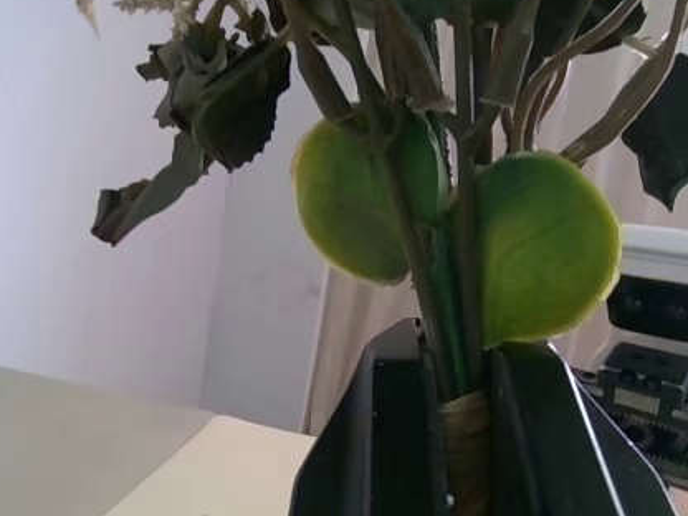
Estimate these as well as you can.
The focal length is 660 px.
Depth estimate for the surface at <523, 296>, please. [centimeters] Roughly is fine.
8 cm
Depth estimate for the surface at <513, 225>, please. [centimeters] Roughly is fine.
8 cm
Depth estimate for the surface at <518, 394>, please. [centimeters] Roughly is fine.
7 cm
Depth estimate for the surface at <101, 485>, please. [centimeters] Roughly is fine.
57 cm
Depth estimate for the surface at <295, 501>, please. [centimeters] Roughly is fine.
6 cm
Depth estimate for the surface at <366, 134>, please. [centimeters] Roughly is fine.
9 cm
